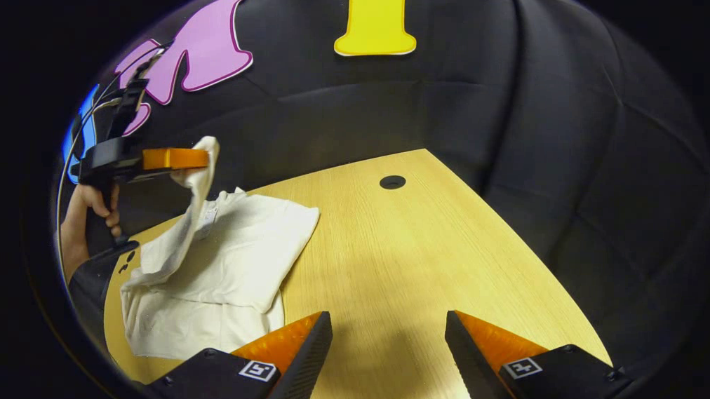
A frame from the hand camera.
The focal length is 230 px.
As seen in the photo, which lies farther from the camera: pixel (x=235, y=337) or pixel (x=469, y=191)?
pixel (x=469, y=191)
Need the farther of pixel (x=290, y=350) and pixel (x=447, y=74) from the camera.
pixel (x=447, y=74)
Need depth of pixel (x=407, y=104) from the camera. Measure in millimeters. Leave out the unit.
498
